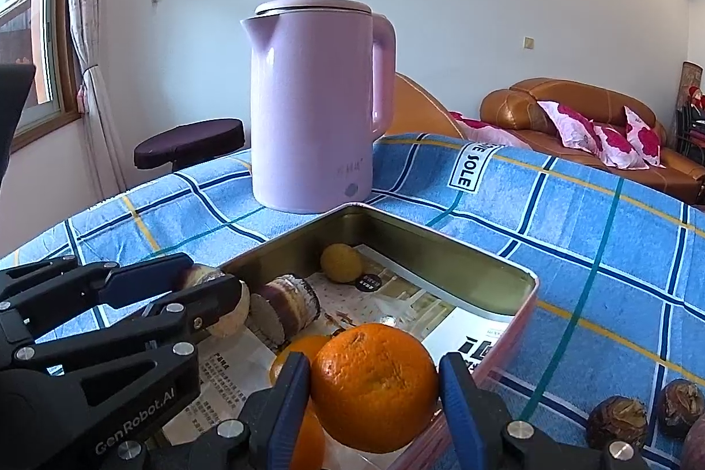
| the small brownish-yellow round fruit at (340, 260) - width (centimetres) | 3 |
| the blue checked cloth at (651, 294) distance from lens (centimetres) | 23 |
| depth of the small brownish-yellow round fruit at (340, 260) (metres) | 0.24 |
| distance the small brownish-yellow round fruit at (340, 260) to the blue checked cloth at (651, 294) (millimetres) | 258 |
